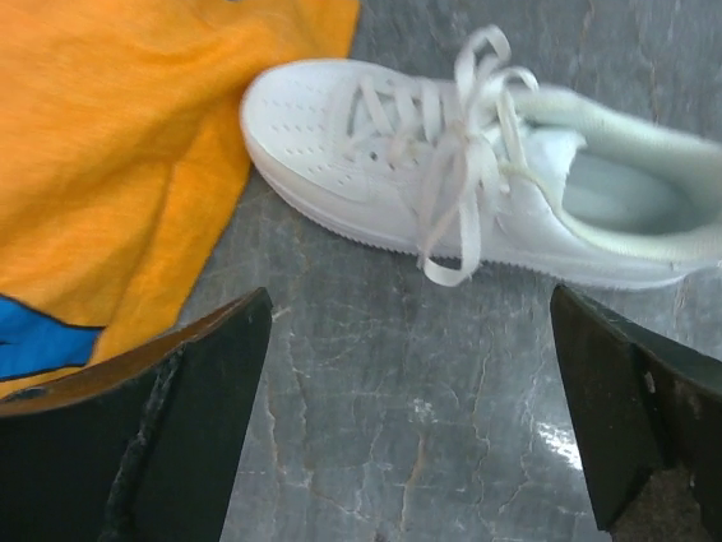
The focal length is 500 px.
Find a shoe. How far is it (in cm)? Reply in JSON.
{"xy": [489, 165], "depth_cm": 22.0}
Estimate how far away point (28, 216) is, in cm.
24.2
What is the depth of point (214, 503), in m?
0.11
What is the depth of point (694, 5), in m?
0.33
